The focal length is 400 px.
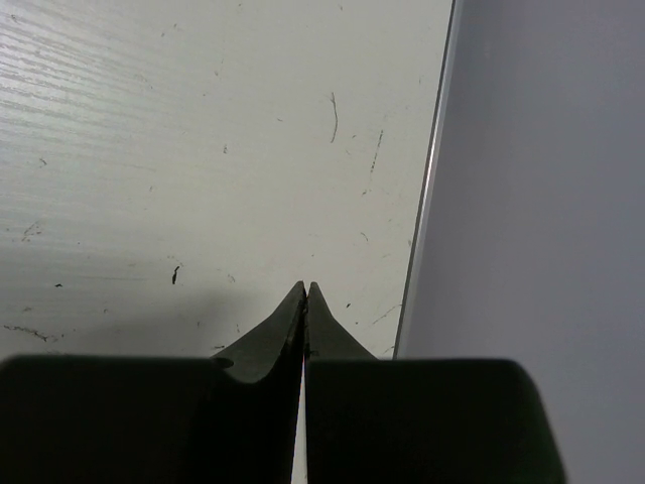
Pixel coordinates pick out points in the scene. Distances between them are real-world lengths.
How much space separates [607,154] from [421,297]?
177 millimetres

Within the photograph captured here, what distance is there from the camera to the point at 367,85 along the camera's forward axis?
0.817 feet

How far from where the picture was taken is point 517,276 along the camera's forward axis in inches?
11.75

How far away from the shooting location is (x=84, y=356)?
0.167 metres

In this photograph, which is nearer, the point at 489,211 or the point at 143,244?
the point at 143,244

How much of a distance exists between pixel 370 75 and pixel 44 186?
0.190 metres

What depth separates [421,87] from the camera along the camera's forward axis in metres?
0.283

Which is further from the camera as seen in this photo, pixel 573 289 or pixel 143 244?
pixel 573 289

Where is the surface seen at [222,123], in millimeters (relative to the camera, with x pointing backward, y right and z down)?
(-192, -49, -61)

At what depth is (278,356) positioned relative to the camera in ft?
0.267

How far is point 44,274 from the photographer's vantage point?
0.154m

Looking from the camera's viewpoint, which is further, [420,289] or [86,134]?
[420,289]

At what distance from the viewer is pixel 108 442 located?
3.0 centimetres

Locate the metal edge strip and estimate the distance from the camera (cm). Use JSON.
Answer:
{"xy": [424, 202], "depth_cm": 32.6}

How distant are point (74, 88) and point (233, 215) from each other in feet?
0.279

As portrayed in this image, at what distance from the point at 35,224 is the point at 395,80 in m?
0.222

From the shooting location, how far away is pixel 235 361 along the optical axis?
77 millimetres

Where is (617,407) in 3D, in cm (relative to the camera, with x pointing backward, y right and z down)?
(-24.9, 18.8, 10.2)
